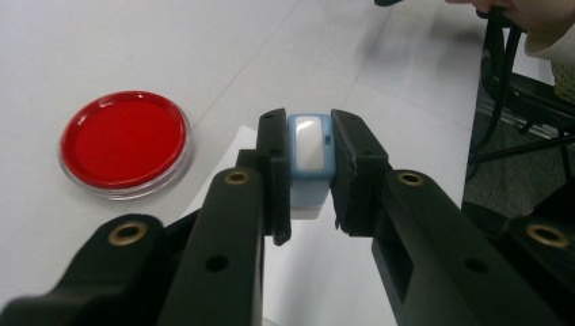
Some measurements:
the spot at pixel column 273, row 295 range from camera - 6.5 inches.
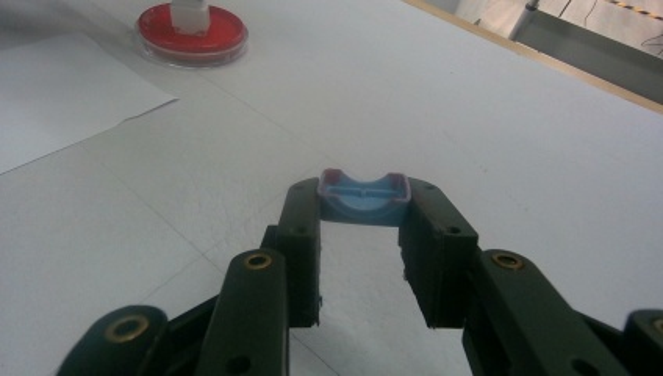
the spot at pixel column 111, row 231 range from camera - 5.8 inches.
